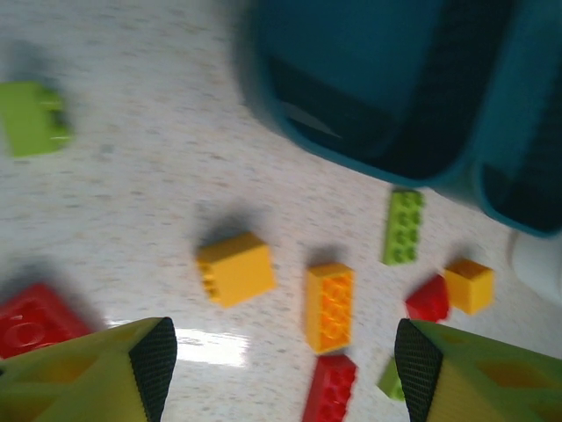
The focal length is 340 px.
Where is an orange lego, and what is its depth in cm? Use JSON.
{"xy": [329, 305], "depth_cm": 25.9}
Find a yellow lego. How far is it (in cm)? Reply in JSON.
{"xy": [235, 268], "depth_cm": 20.7}
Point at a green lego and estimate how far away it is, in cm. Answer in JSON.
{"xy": [402, 226], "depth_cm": 28.7}
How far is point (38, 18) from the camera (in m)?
0.167
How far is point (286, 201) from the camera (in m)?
0.248
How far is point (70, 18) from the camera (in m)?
0.172
